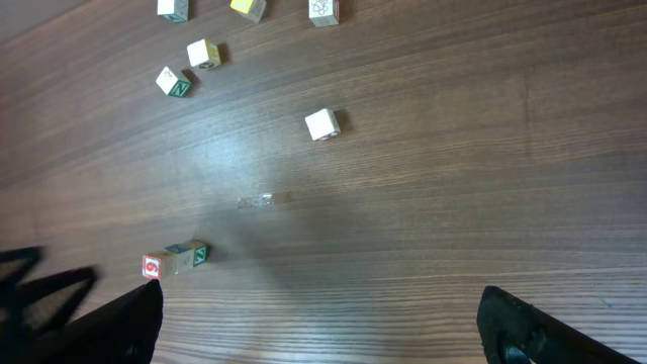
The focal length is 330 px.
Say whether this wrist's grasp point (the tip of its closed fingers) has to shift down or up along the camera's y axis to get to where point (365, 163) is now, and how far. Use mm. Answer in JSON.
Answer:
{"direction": "up", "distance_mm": 58}

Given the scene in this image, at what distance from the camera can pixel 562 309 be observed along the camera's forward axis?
359mm

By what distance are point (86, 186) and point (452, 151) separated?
60.8 centimetres

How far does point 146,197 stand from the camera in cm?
53.8

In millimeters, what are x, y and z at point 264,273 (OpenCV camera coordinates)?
(-81, 134, 476)

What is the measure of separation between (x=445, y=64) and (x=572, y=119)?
0.146 meters

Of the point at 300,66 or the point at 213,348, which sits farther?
the point at 213,348

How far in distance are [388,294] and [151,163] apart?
1.368 feet

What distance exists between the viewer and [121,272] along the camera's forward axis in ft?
1.858

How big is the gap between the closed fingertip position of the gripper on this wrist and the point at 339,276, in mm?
358

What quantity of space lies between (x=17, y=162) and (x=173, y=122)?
0.389 meters

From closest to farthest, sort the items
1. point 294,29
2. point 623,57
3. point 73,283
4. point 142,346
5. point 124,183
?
point 142,346 → point 73,283 → point 623,57 → point 294,29 → point 124,183

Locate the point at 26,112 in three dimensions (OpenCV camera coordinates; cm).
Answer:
(-56.0, -13.1, 62.0)

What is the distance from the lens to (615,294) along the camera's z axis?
1.125ft

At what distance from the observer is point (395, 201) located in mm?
410

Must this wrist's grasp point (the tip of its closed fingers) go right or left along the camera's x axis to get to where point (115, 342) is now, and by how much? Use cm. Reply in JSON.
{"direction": "left", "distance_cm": 4.7}

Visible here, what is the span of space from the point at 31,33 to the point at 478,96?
2.523 ft

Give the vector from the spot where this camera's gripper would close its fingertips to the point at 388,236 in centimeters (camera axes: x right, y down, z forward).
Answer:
(8.7, 3.4, 32.0)

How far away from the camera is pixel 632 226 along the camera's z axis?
13.17 inches

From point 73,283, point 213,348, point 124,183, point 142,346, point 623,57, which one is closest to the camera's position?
point 142,346

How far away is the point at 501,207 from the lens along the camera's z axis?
0.372m

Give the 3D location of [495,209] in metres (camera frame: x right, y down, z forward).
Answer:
(0.201, 0.033, 0.374)

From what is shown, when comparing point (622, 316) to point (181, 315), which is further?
point (181, 315)

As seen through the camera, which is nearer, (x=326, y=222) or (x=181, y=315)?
(x=326, y=222)

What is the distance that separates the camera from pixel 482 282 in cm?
38.3

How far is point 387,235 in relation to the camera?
1.363ft

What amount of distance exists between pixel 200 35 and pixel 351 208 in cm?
33.9
